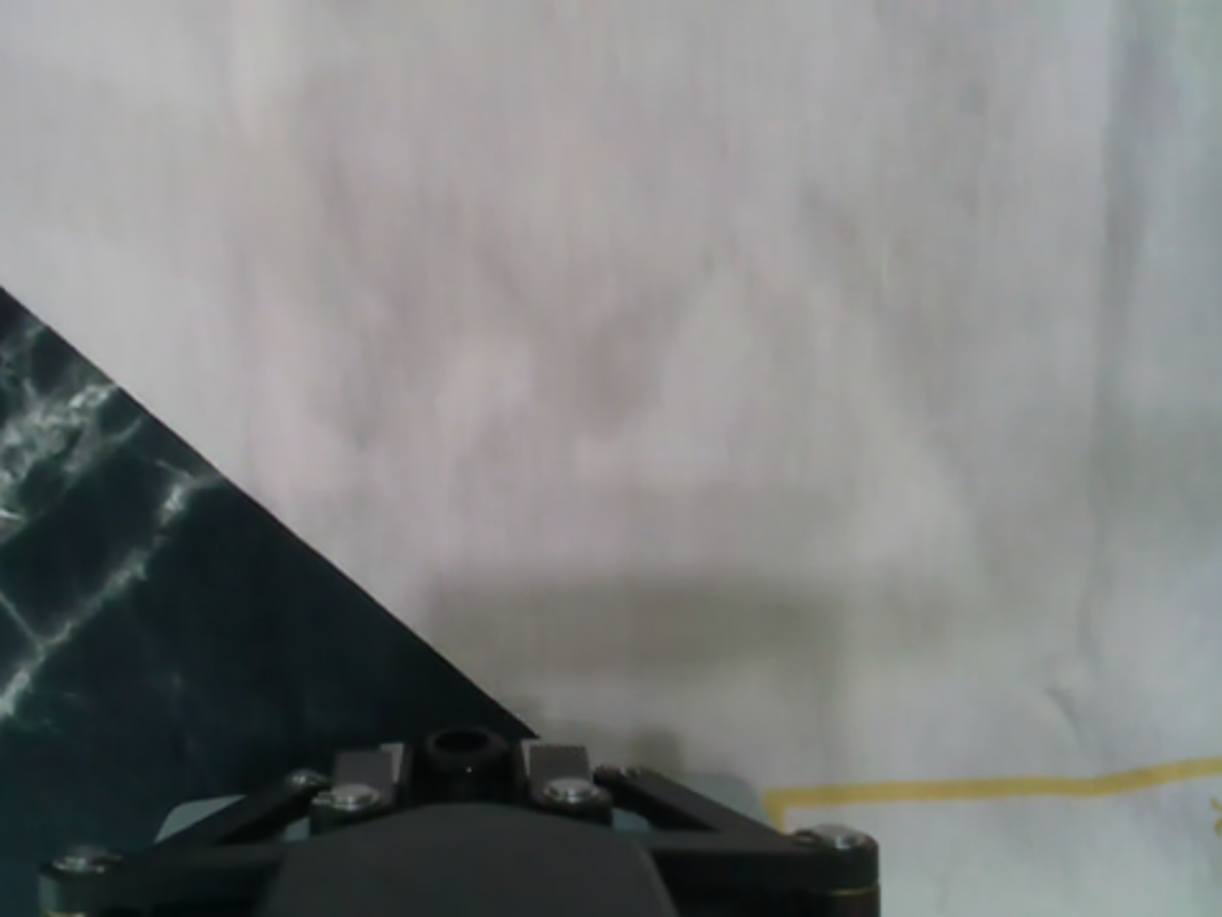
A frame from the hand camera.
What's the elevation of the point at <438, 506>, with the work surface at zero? Approx. 0.000 meters
